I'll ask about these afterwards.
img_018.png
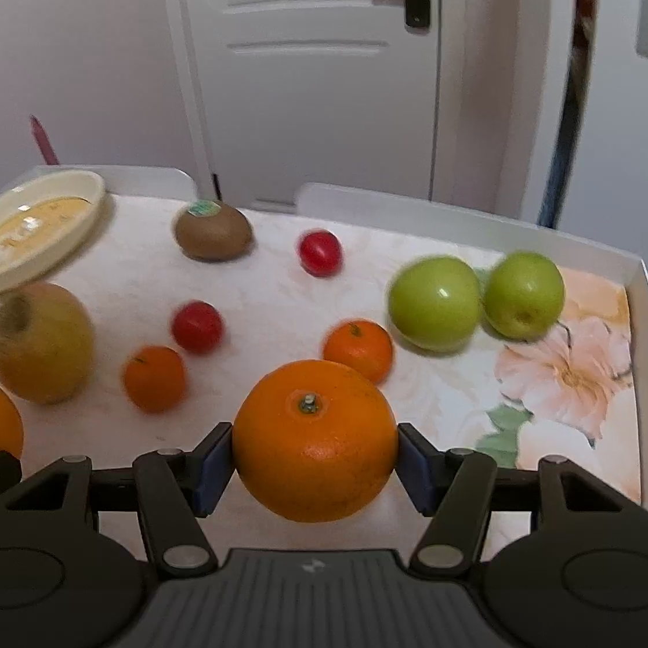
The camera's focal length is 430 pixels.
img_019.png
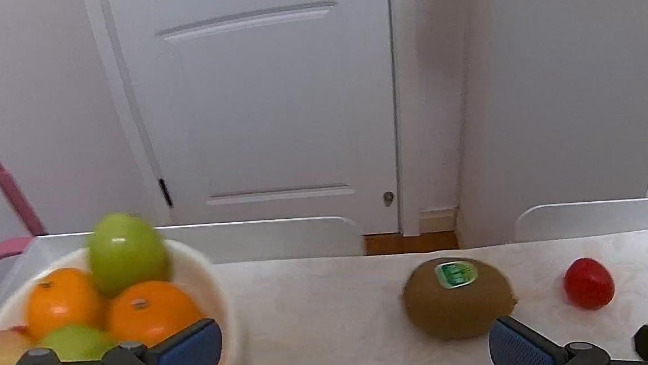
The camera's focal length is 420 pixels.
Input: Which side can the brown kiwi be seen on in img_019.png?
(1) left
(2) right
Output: 2
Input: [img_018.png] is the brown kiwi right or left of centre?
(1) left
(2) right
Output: 1
